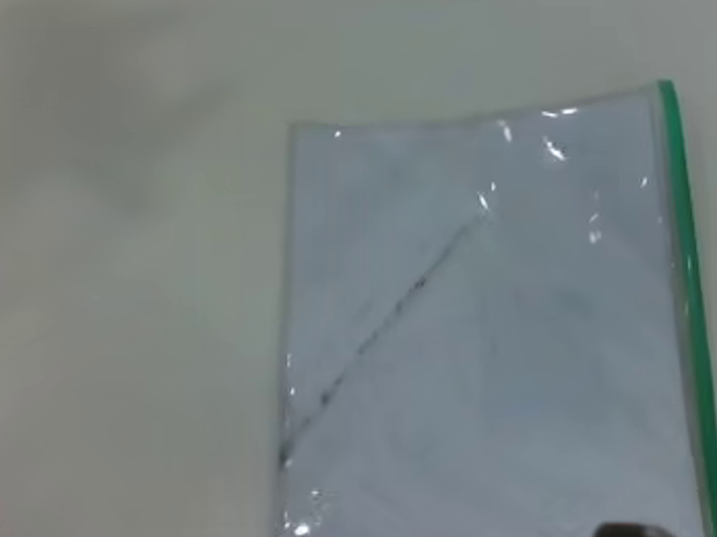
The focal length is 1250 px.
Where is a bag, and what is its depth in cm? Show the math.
Location: (470, 385)
Edge pixels: (279, 370), (711, 370)
Size in pixels = 711 − 279 = 432 px
True size ≈ 23.4 cm
Depth = focal length × true size ÷ size in pixels = 1250 × 23.4 ÷ 432 = 67.7 cm
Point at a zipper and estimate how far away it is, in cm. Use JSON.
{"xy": [697, 362], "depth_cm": 68.3}
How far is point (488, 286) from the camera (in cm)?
71.1
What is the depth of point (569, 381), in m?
0.681
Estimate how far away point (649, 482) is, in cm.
65.1
